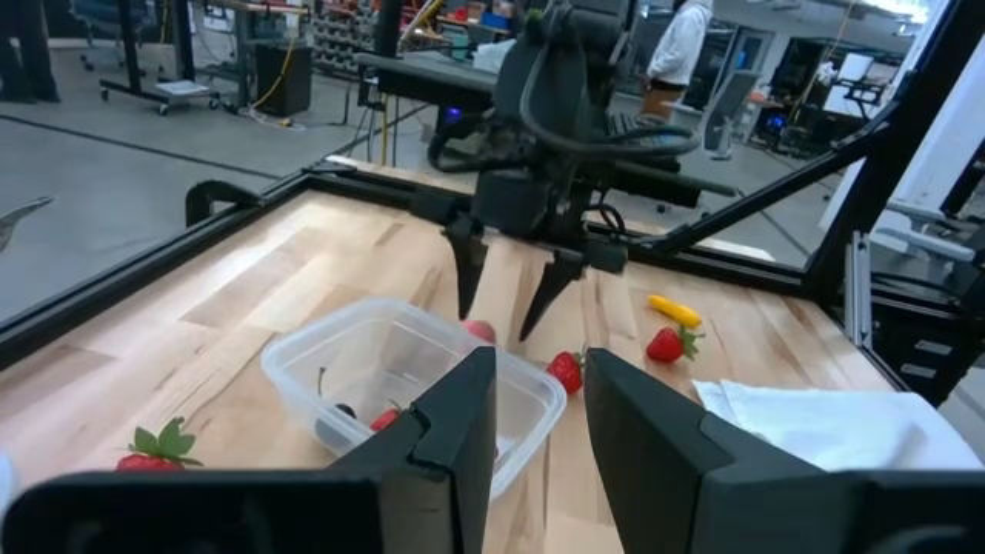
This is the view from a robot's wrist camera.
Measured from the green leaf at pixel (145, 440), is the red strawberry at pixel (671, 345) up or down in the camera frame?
up
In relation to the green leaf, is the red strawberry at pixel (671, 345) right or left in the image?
right
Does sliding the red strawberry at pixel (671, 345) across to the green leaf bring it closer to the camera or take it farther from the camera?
closer
